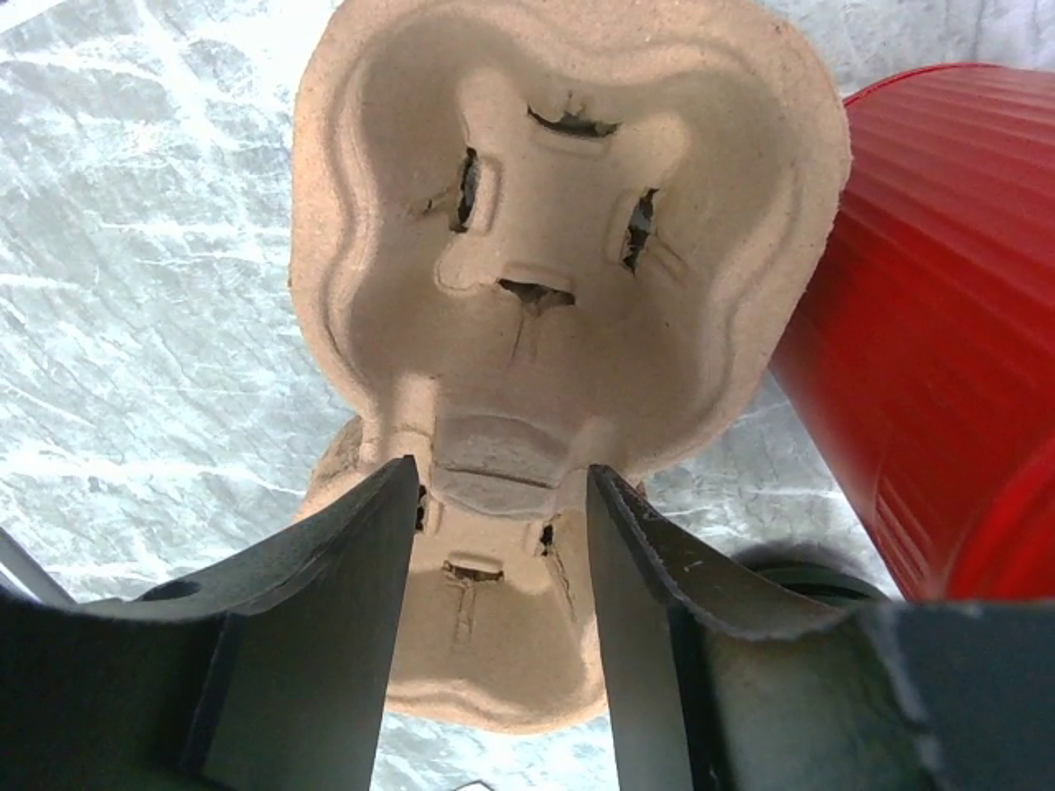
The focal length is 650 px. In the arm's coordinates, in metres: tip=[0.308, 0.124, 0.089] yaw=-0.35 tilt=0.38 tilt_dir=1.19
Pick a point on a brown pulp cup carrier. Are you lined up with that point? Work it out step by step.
Brown pulp cup carrier: at (566, 205)
Where the gripper would land: (499, 476)
Gap right in the image: about 0.015 m
Gap up in the image: about 0.056 m
Image right, in the arm's axes = (cos(yaw), sin(yaw)) = (cos(-0.35), sin(-0.35)) = (0.939, -0.343)
Image up, in the arm's axes = (-sin(yaw), cos(yaw)) = (0.343, 0.939)
Move = gap right * image right + gap up * image up = 0.015 * (0.939, -0.343) + 0.056 * (0.343, 0.939) = (0.033, 0.047) m
Target = tip + move = (0.308, 0.124) + (0.033, 0.047) = (0.341, 0.171) m
Distance to move = sqrt(0.033^2 + 0.047^2) = 0.057 m
Lined up (within 0.02 m)? 0.057 >= 0.02, so no
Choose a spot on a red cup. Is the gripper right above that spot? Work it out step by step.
Red cup: at (914, 363)
Where the gripper would land: (499, 476)
Gap right in the image: about 0.071 m
Gap up in the image: about 0.042 m
Image right, in the arm's axes = (cos(yaw), sin(yaw)) = (cos(-0.35), sin(-0.35)) = (0.939, -0.343)
Image up, in the arm's axes = (-sin(yaw), cos(yaw)) = (0.343, 0.939)
Move = gap right * image right + gap up * image up = 0.071 * (0.939, -0.343) + 0.042 * (0.343, 0.939) = (0.081, 0.015) m
Target = tip + move = (0.308, 0.124) + (0.081, 0.015) = (0.389, 0.139) m
Distance to move = sqrt(0.081^2 + 0.015^2) = 0.082 m
Lined up (within 0.02 m)? 0.082 >= 0.02, so no
